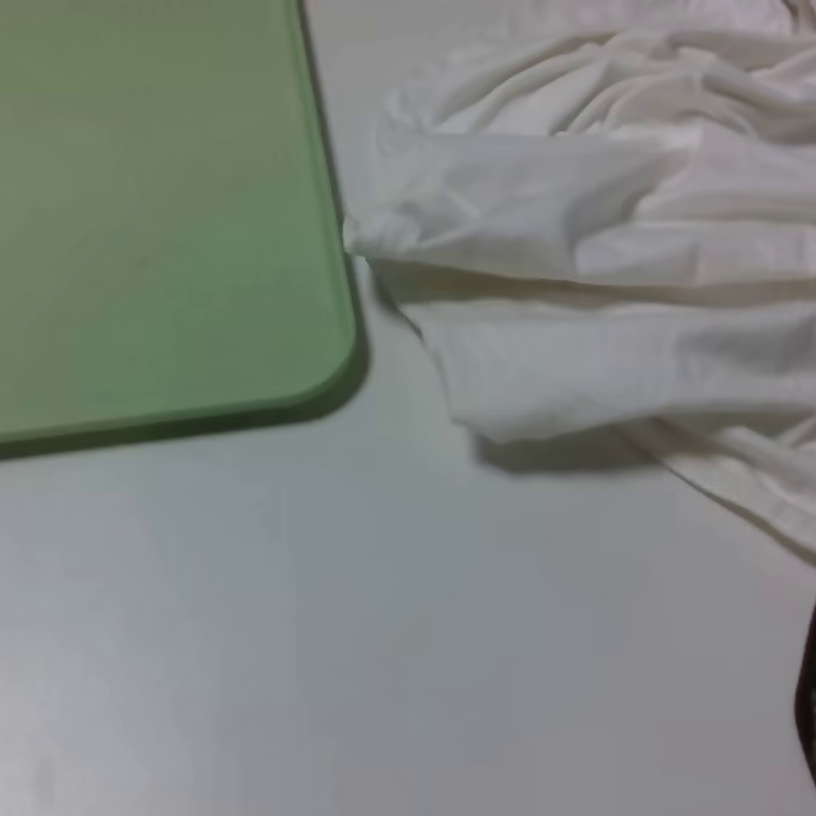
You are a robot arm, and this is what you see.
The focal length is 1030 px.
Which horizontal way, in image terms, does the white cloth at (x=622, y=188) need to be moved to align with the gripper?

left

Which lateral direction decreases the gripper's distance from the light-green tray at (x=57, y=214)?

left

